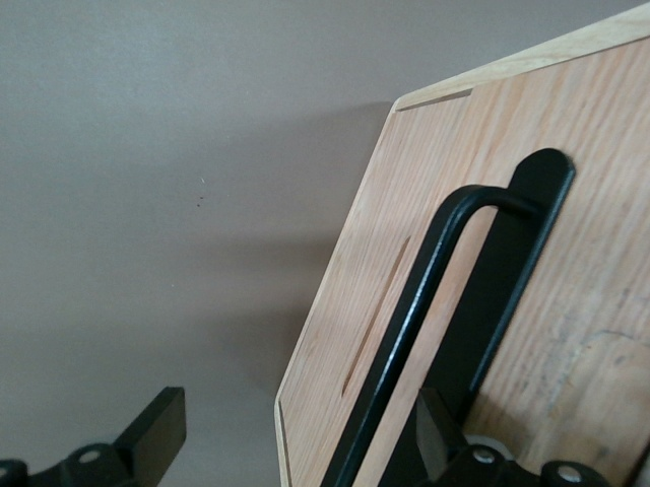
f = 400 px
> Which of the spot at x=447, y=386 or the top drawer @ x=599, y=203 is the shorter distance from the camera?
top drawer @ x=599, y=203
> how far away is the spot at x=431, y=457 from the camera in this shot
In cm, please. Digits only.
12.5
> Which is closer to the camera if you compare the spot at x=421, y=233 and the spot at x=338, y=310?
spot at x=421, y=233
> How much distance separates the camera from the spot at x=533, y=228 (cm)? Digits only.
13.9
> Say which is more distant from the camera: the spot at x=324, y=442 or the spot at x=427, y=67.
spot at x=427, y=67
